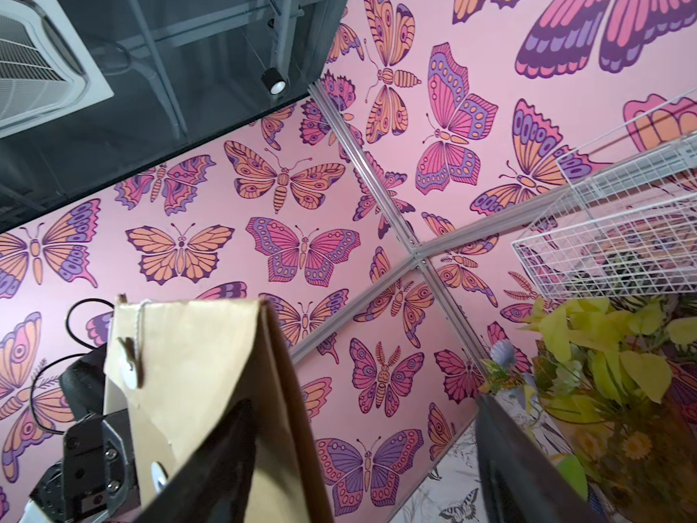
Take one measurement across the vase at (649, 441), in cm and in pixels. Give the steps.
Real size ≈ 14.2 cm
Endpoints: (592, 479), (683, 420)
Apparent size = √((683 − 592)² + (479 − 420)²) = 108 px
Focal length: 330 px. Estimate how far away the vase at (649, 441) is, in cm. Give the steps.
Depth = focal length × real size ÷ apparent size = 330 × 14.2 ÷ 108 = 43.4 cm
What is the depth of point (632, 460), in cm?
42.9
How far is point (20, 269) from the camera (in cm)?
68.6
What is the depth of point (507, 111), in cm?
55.0
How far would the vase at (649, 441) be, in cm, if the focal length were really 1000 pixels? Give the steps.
Depth = focal length × real size ÷ apparent size = 1000 × 14.2 ÷ 108 = 131.5 cm
